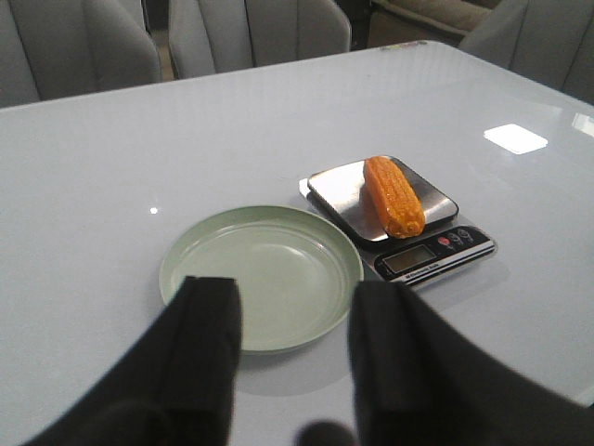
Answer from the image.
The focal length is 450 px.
real distance the surface at (534, 201) to the surface at (167, 128) - 56 cm.
dist the surface at (165, 279) to the surface at (222, 112) - 44 cm.
the surface at (165, 279) depth value - 44 cm.
closer to viewer the surface at (267, 137) vs the surface at (534, 201) - The surface at (534, 201).
